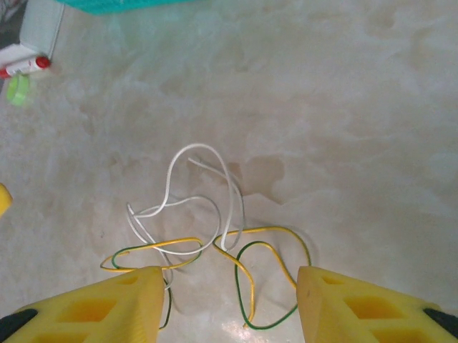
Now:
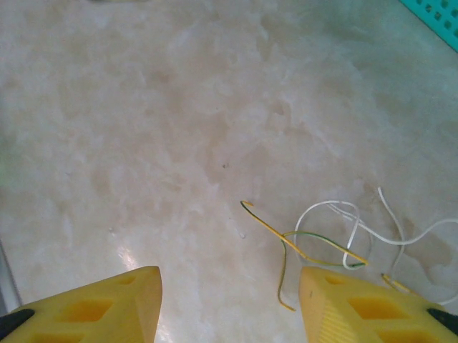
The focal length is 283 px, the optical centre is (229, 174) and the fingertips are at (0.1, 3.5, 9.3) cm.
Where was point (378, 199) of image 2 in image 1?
[200, 167]
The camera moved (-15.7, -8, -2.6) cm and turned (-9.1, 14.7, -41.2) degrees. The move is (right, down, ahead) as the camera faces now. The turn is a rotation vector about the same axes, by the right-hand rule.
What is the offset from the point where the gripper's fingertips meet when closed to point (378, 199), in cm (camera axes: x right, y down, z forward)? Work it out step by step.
In image 1: (200, 167)
Lens distortion: small
Without the rotation = (200, 167) rotated by (9.1, -14.7, 41.2) degrees = (157, 78)
Parallax in x = 157 - 378 = -221 px
Pixels from centre = 157 - 229 = -72 px
Depth = (focal length * move right - pixels from centre * move ahead) / parallax = (283 * (-15.7) - (-72) * (-2.6)) / (-221) = (-4443.1 - 187.2) / (-221) = -4630.3 / (-221) = 21.0 cm
Right of the camera ~ 11.2 cm
Down from the camera ~ 1.9 cm
From the fingertips = (right, down, depth) - fingertips = (11.2, 1.9, 21.0) - (0.1, 3.5, 9.3) = (11.1, -1.6, 11.7) cm
If I closed now, would that point be between the fingertips? no
